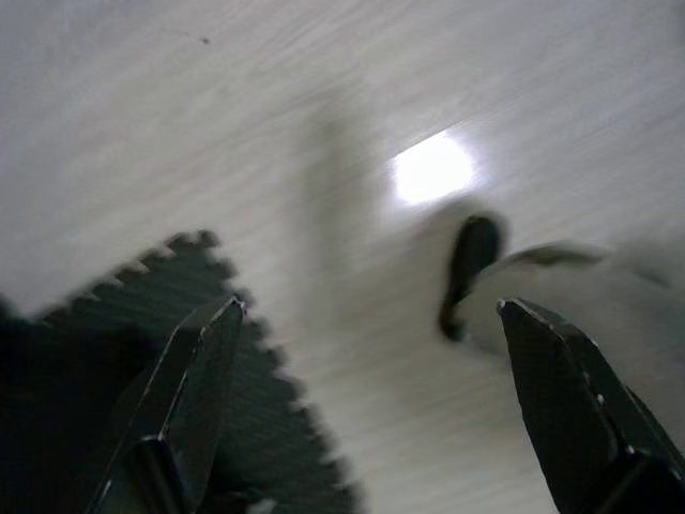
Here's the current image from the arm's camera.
Question: Depth of point [566, 144] from the viewer (m)? Round it.
Answer: Roughly 0.55 metres

Question: Work out whether point [420, 21] or point [585, 447] is the more distant one.
Answer: Point [420, 21]

Question: Find the distance between point [564, 487] and point [200, 494]. [m] Round it.
Answer: Roughly 0.07 metres

